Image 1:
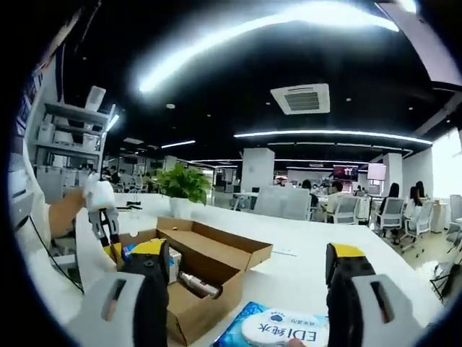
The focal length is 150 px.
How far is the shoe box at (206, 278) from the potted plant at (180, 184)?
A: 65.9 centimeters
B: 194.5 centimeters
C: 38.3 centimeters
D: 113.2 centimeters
A
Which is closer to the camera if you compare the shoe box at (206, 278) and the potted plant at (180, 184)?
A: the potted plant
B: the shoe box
B
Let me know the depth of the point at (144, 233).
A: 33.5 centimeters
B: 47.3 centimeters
A
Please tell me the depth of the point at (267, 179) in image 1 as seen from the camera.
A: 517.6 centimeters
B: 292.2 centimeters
A
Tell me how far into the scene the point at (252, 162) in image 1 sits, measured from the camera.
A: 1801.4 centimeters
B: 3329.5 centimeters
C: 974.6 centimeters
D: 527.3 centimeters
D
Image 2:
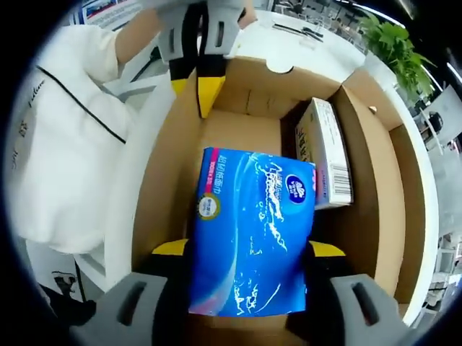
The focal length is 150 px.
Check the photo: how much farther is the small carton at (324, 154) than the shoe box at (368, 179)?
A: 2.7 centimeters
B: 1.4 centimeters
A
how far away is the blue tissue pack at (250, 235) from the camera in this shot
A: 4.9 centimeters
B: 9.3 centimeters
B
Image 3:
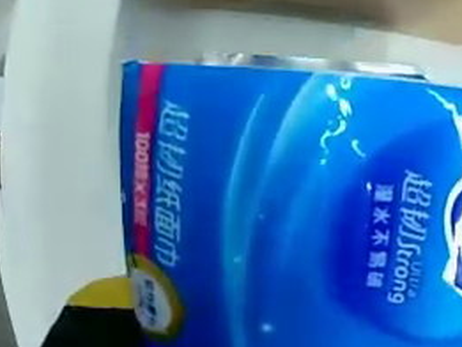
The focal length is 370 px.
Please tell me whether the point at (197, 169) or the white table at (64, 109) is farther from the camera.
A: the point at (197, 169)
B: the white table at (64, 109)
B
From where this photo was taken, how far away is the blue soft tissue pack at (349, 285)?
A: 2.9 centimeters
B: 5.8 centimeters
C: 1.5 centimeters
B
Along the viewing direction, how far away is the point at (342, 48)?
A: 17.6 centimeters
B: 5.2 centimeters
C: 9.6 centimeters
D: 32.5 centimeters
A
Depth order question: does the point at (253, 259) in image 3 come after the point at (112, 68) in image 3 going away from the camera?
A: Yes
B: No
B
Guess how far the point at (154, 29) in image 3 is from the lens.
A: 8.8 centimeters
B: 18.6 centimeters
B
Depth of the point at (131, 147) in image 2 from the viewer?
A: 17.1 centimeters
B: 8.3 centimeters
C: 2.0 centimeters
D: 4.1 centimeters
A
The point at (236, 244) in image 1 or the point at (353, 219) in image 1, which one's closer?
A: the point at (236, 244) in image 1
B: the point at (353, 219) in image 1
A
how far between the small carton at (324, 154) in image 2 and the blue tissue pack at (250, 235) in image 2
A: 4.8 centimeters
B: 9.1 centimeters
B
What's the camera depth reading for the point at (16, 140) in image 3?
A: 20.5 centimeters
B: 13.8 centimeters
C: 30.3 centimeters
A
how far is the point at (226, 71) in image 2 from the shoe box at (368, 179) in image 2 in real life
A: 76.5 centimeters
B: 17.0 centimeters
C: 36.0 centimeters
B
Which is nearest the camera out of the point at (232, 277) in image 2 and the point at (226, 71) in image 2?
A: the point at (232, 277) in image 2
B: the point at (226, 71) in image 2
A
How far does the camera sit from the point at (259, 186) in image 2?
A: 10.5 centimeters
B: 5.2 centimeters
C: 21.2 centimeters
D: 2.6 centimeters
A
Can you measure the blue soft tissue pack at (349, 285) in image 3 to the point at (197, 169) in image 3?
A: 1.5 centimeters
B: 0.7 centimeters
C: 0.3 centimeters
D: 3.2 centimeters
D
